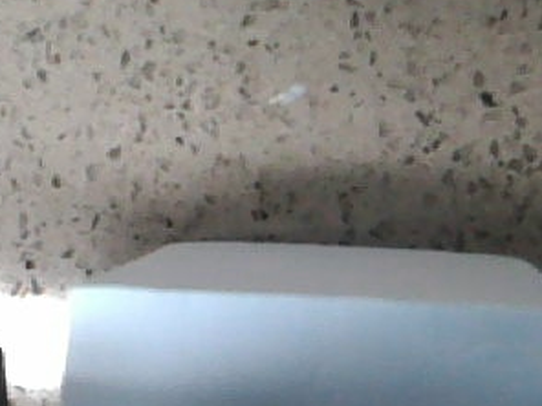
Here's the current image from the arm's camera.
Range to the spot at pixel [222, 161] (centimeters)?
15.8 centimeters
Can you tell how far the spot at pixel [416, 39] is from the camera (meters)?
0.154 meters
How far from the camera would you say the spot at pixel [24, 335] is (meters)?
0.162 meters
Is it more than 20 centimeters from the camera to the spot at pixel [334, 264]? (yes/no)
no
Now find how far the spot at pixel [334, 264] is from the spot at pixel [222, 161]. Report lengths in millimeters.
36 millimeters
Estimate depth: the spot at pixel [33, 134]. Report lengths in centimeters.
16.0 centimeters
